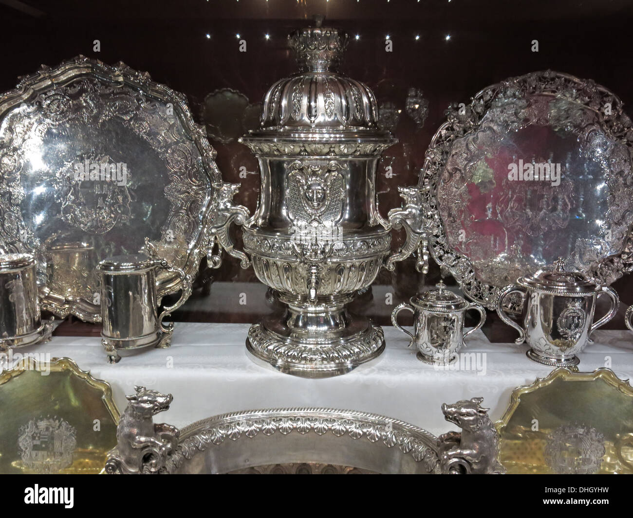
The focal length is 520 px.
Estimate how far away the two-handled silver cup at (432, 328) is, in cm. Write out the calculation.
Edge pixels: (465, 299), (418, 359)
True size ≈ 17.4 cm
Size in pixels = √((465 - 418)² + (359 - 299)²) = 76 px
Distance = focal length · true size / size in pixels = 520 · 17.4 / 76 = 119.1 cm
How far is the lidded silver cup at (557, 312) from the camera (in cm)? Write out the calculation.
Edge pixels: (503, 287), (584, 348)
True size ≈ 22.3 cm
Size in pixels = √((584 - 503)² + (348 - 287)²) = 101 px
Distance = focal length · true size / size in pixels = 520 · 22.3 / 101 = 114.8 cm
